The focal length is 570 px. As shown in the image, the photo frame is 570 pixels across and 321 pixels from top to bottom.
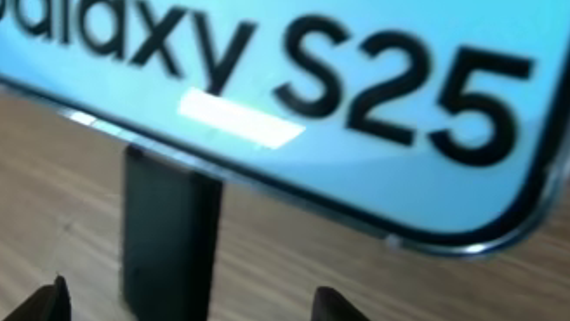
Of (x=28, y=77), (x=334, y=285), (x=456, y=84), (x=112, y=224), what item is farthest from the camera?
(x=112, y=224)

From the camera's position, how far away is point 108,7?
5.3 cm

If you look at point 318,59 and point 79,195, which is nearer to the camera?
point 318,59

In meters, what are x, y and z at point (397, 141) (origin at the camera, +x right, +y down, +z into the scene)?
(0.008, -0.002, 0.045)

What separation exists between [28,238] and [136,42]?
1.149 feet

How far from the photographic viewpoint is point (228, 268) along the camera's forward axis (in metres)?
0.293

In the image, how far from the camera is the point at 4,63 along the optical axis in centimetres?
6.3

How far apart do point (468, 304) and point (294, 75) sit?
0.722 feet

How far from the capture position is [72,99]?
2.36 inches

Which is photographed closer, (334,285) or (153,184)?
(153,184)

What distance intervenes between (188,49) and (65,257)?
1.087 ft

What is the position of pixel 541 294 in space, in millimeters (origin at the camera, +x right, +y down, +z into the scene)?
(94, 49, 234)

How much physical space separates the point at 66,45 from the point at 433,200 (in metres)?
0.039

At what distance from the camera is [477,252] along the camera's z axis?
0.046 m

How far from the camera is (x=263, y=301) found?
28.6 cm

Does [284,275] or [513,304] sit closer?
[513,304]

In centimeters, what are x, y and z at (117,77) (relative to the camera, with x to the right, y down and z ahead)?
(-1.7, -0.8, 5.5)

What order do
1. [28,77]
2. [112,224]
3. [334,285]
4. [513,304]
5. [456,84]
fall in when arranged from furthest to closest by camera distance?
[112,224]
[334,285]
[513,304]
[28,77]
[456,84]

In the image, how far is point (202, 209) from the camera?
61 millimetres

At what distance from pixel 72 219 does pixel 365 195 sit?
32.5cm

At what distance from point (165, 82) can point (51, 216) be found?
0.329 meters

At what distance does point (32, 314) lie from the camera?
76 mm

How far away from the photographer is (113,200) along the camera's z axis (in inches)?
12.69
